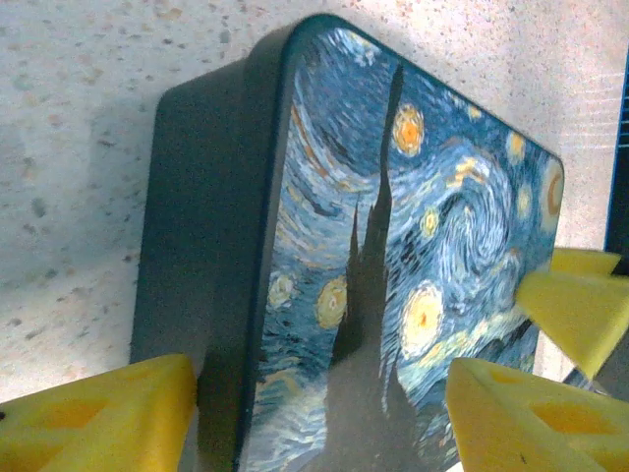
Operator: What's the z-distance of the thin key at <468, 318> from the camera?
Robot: Not in frame.
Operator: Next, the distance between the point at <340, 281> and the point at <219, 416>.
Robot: 3.8 cm.
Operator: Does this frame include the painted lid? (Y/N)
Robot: Y.
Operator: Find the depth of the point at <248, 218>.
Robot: 7.5 cm.
